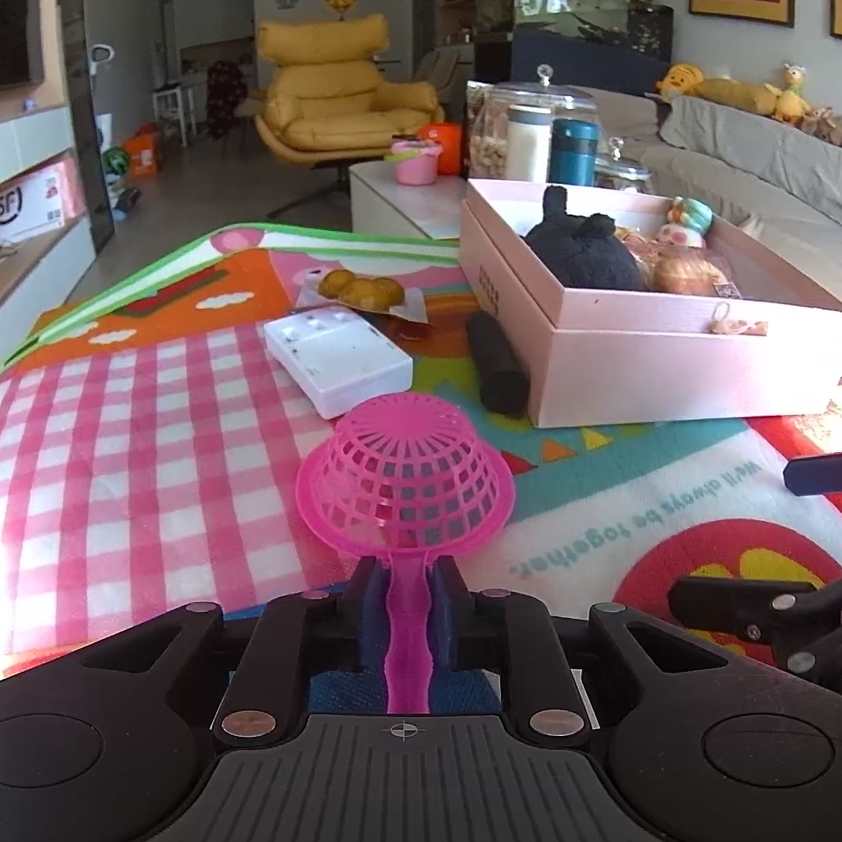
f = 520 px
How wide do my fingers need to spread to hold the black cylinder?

A gripper closing on the black cylinder needs an opening of about 0.8in.

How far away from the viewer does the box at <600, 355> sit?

The estimated depth of the box at <600, 355> from the camera is 8.1in.

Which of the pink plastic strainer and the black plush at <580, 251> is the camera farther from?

Comparing how far the pink plastic strainer and the black plush at <580, 251> are from the camera, the farther is the black plush.

